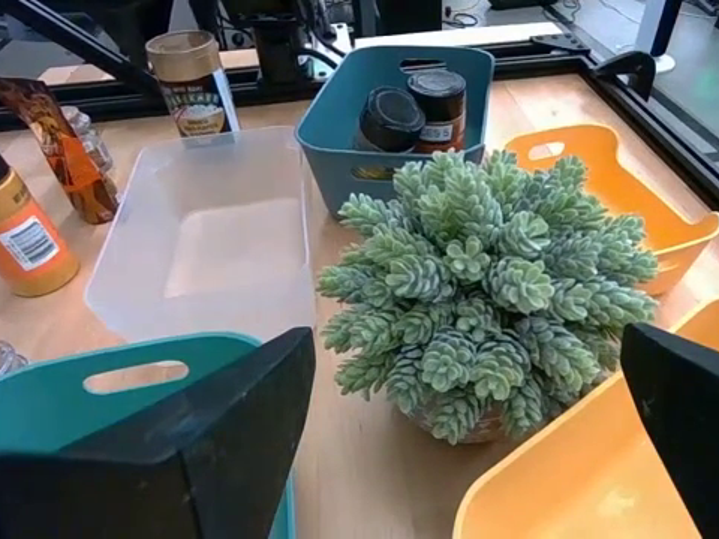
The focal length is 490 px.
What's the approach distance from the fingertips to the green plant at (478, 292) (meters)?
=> 0.085 m
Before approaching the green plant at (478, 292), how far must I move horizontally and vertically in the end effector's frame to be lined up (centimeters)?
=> Right by 1.5 cm / down by 2.2 cm
